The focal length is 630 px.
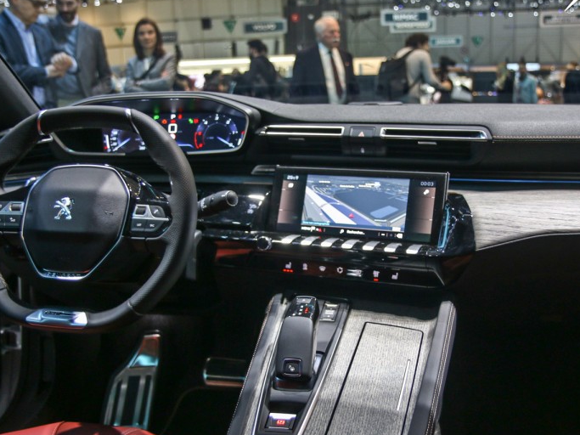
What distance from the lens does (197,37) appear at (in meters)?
10.9

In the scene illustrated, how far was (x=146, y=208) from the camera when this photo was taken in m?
1.56

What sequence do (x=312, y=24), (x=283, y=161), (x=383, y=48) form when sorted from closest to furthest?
1. (x=283, y=161)
2. (x=312, y=24)
3. (x=383, y=48)

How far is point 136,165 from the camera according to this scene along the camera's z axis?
2.42 metres

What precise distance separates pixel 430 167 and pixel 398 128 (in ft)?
0.58

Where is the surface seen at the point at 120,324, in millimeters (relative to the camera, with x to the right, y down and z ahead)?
(-386, 242, 1446)

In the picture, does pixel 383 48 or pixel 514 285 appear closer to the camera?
pixel 514 285

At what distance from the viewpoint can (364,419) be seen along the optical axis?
5.19 feet

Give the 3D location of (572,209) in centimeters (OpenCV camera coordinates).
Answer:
(84, -2, 186)

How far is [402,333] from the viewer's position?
6.06ft

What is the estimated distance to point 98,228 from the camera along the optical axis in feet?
5.09

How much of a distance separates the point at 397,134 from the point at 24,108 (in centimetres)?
136

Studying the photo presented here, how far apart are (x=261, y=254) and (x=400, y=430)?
0.70 metres

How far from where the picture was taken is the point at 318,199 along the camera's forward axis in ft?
6.52

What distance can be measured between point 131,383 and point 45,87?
7.98ft

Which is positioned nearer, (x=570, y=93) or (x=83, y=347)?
(x=83, y=347)

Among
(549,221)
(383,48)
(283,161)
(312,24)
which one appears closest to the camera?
(549,221)

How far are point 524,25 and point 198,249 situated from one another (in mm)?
7429

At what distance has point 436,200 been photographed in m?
1.86

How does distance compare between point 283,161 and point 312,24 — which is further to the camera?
point 312,24

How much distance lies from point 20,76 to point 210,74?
5.32 m

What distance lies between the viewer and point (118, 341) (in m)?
2.60

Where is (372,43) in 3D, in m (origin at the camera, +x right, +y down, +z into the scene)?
(1.04, -2.20, 8.01)
